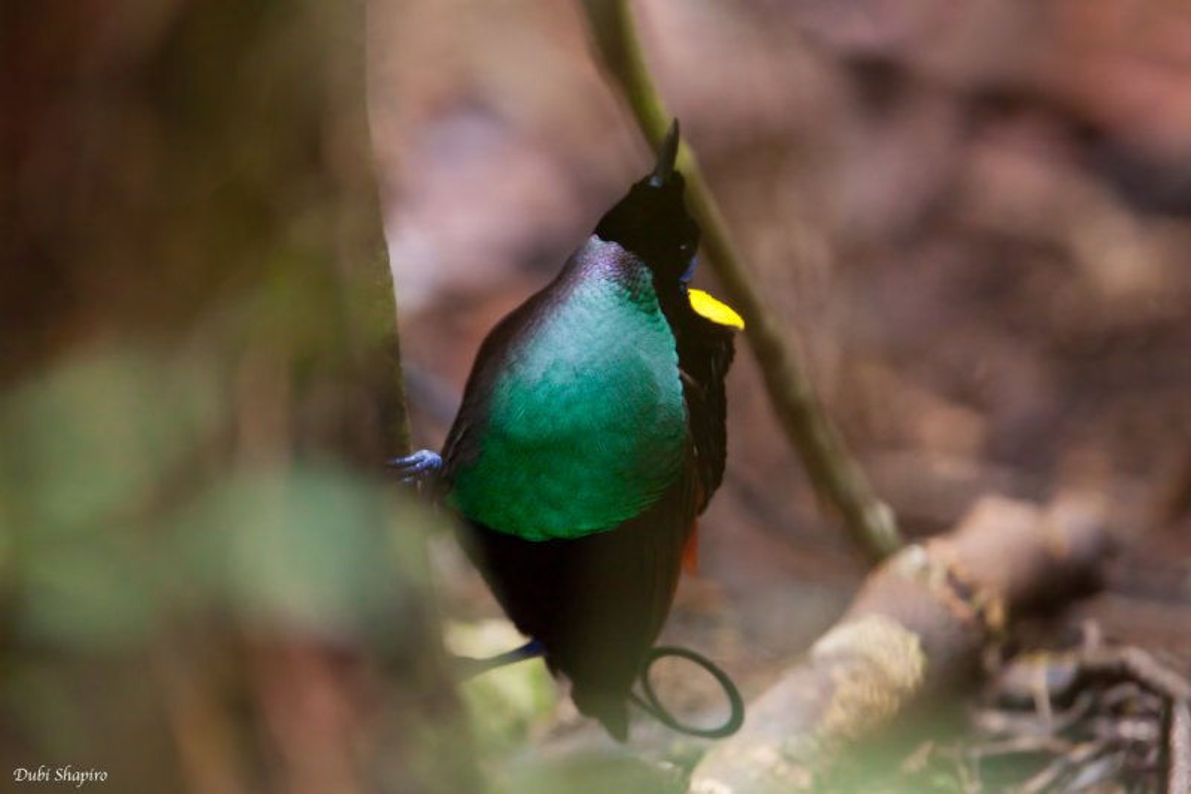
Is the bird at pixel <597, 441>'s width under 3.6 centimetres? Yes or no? No
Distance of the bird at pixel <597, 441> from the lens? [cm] 44.5 centimetres
